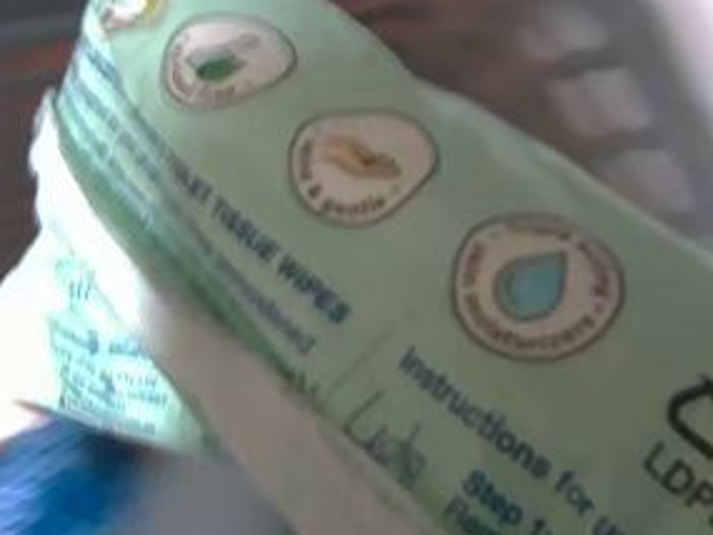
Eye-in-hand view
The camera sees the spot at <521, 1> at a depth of 290 millimeters.
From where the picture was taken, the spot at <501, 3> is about 290 millimeters away.
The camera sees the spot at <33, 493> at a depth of 343 millimeters.
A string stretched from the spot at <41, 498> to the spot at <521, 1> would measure 268 millimeters.
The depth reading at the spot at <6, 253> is 323 millimeters.
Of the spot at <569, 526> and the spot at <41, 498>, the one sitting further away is the spot at <41, 498>.
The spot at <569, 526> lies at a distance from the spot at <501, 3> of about 257 millimeters.
